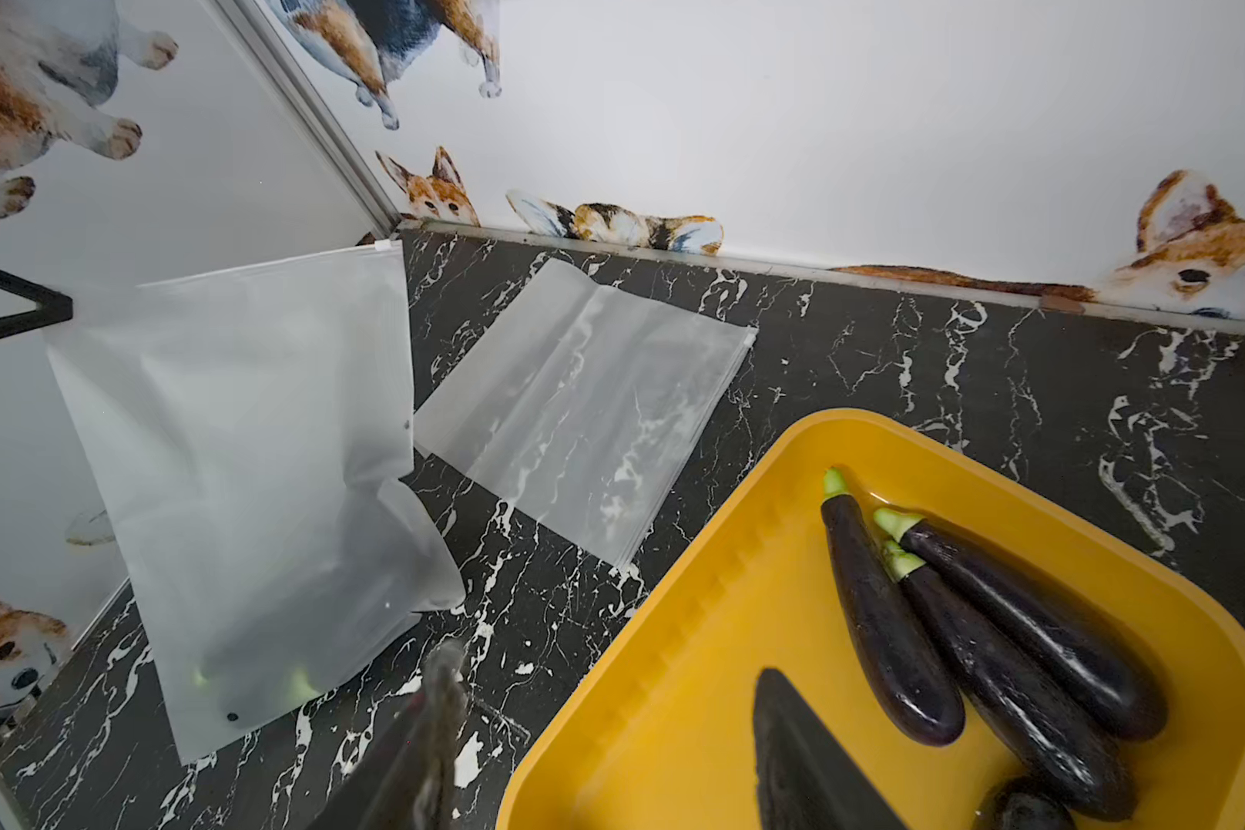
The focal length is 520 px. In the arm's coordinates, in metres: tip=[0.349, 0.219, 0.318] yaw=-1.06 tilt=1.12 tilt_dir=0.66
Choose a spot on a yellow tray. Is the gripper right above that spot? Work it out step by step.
Yellow tray: pixel (635, 777)
Spot straight below the gripper: (743, 777)
Error right in the image: about -0.069 m
Error up in the image: about 0.000 m
Image right, in the arm's axes = (cos(yaw), sin(yaw)) = (cos(-1.06), sin(-1.06)) = (0.489, -0.872)
Image up, in the arm's axes = (-sin(yaw), cos(yaw)) = (0.872, 0.489)
Move = error right * image right + error up * image up = -0.069 * (0.489, -0.872) + 0.000 * (0.872, 0.489) = (-0.034, 0.060) m
Goal = tip + move = (0.349, 0.219) + (-0.034, 0.060) = (0.315, 0.279) m
Distance to move = sqrt((-0.034)^2 + 0.060^2) = 0.069 m
Lined up (within 0.02 m)? 0.069 >= 0.02, so no
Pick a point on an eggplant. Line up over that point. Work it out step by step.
Eggplant: pixel (1056, 630)
Spot straight below the gripper: (743, 777)
Error right in the image: about 0.183 m
Error up in the image: about 0.060 m
Image right, in the arm's axes = (cos(yaw), sin(yaw)) = (cos(-1.06), sin(-1.06)) = (0.489, -0.872)
Image up, in the arm's axes = (-sin(yaw), cos(yaw)) = (0.872, 0.489)
Move = error right * image right + error up * image up = 0.183 * (0.489, -0.872) + 0.060 * (0.872, 0.489) = (0.142, -0.130) m
Goal = tip + move = (0.349, 0.219) + (0.142, -0.130) = (0.491, 0.089) m
Distance to move = sqrt(0.142^2 + (-0.130)^2) = 0.193 m
Lined up to begin with (within 0.02 m)? 0.193 >= 0.02, so no
